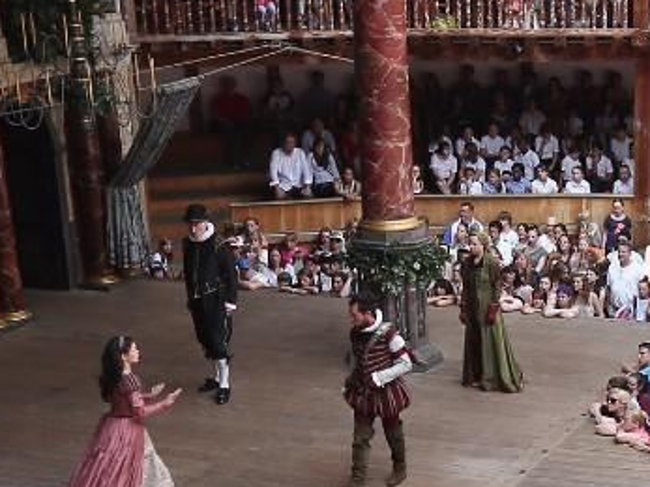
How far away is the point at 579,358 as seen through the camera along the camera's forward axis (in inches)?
510

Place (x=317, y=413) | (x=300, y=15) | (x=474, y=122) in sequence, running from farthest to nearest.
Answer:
1. (x=474, y=122)
2. (x=300, y=15)
3. (x=317, y=413)

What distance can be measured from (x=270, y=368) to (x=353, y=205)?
6.49 m

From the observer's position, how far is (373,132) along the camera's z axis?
499 inches

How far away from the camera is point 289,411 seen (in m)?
11.7

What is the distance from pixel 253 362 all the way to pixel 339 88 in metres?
9.18

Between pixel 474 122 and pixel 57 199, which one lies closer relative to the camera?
pixel 57 199

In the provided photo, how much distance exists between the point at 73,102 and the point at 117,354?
628 centimetres

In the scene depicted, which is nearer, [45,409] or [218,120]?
[45,409]

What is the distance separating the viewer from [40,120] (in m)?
15.0

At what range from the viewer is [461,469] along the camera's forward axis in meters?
10.5

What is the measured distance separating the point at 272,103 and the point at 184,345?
797 cm

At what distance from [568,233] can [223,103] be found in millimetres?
5214

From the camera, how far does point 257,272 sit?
15.8 metres

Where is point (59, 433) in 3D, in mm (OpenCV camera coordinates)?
(-1952, 1395, 11400)

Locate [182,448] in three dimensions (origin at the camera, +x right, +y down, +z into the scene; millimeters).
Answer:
(-996, 1439, 10954)

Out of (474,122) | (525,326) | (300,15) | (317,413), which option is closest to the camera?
(317,413)

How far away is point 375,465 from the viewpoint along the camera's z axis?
34.6ft

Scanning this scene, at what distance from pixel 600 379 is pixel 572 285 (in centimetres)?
280

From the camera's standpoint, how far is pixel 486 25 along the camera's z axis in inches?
717

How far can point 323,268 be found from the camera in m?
15.9

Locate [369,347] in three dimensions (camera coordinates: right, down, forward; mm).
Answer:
(275, 643, 9761)

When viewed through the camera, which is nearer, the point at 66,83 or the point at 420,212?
the point at 66,83
